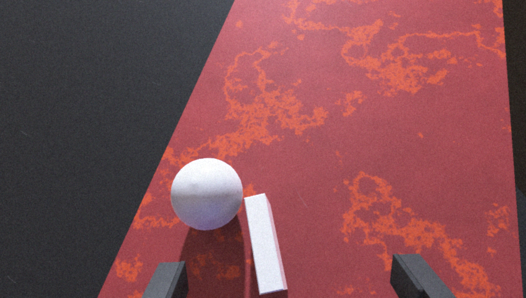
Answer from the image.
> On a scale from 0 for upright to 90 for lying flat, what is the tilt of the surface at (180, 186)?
66°.
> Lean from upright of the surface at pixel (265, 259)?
90°.
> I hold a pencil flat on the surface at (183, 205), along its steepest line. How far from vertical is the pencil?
52°.
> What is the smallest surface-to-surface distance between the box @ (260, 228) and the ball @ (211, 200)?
0.004 m.
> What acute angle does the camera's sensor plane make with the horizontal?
27°.
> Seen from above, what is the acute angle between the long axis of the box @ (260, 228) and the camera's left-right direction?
79°.
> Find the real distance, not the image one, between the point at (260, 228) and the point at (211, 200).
0.040 m.
